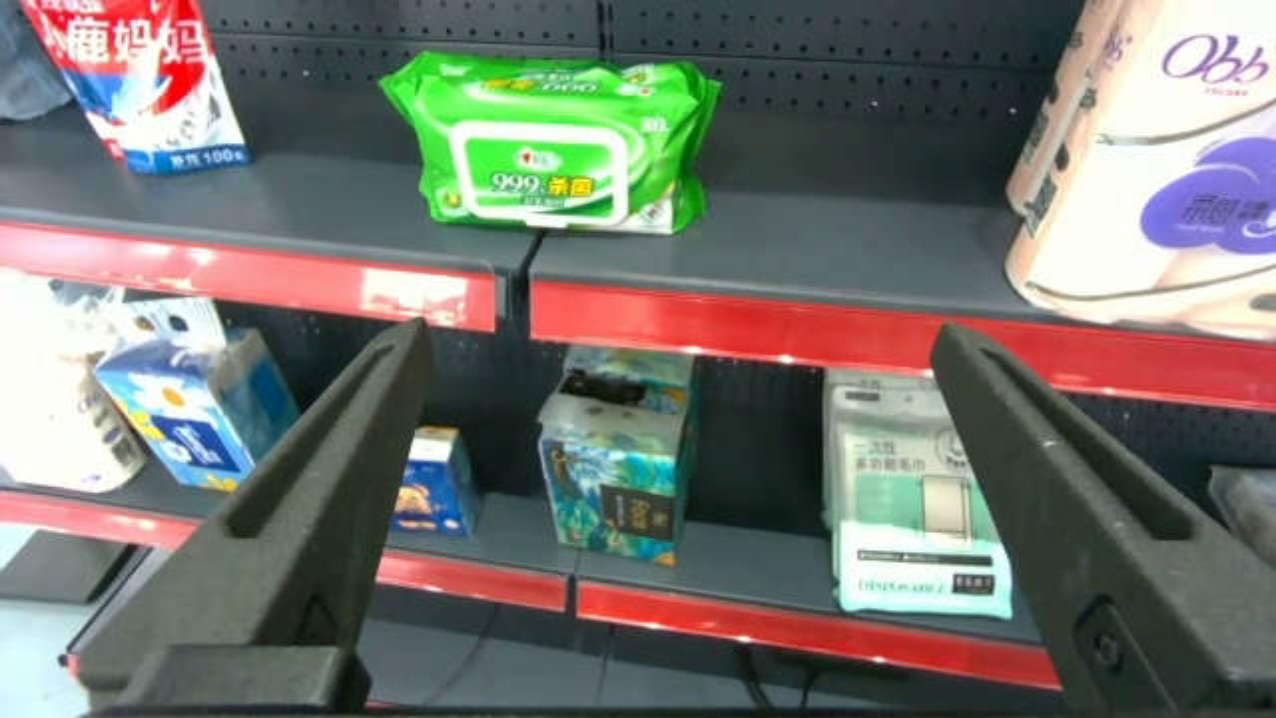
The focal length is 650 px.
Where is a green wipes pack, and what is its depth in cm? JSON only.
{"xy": [561, 140], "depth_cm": 41.3}
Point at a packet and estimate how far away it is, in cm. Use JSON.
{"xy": [130, 48], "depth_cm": 48.9}
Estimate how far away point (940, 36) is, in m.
0.555
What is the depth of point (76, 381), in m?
0.699
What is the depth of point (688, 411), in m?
0.648
